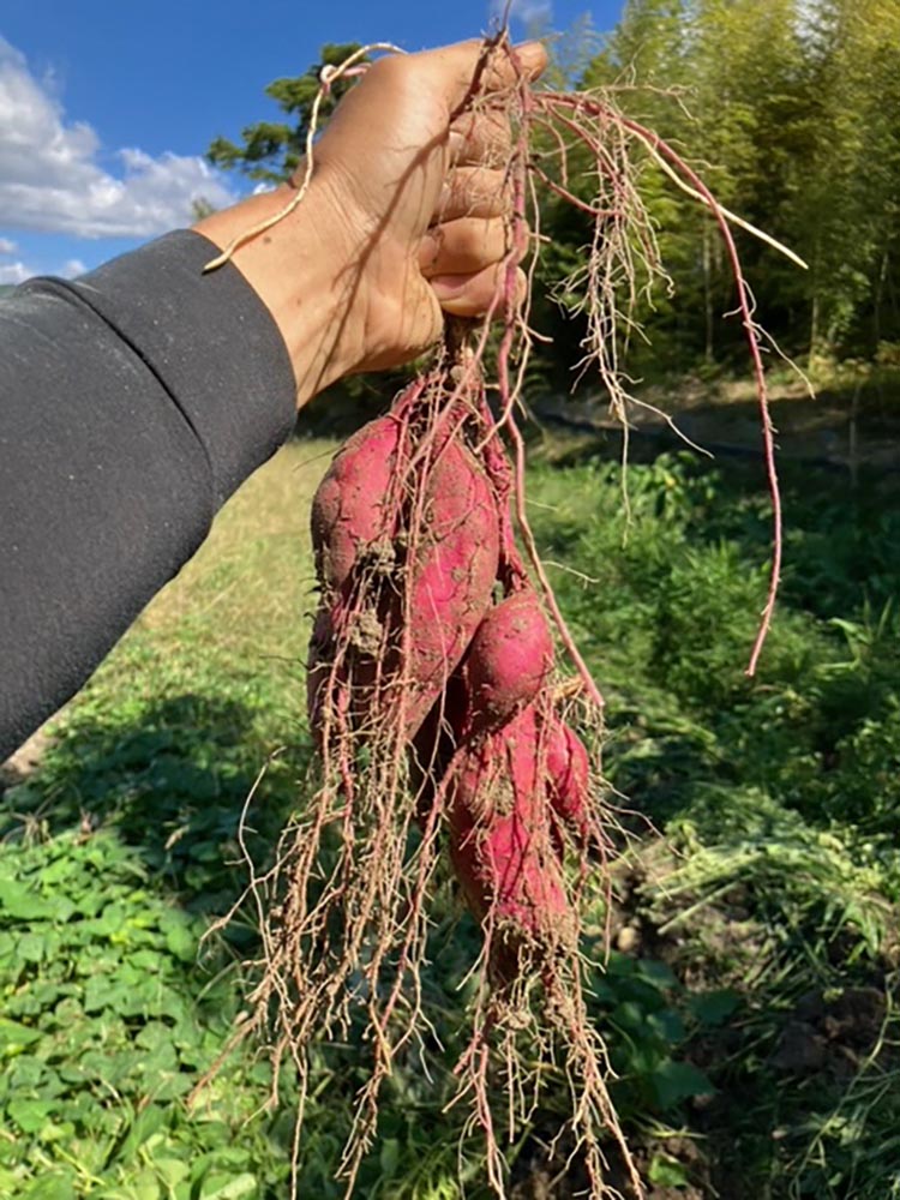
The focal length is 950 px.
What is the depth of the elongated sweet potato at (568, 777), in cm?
38.6
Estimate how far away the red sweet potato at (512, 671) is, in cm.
35.3
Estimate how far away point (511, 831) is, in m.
0.370
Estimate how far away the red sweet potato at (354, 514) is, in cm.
35.6
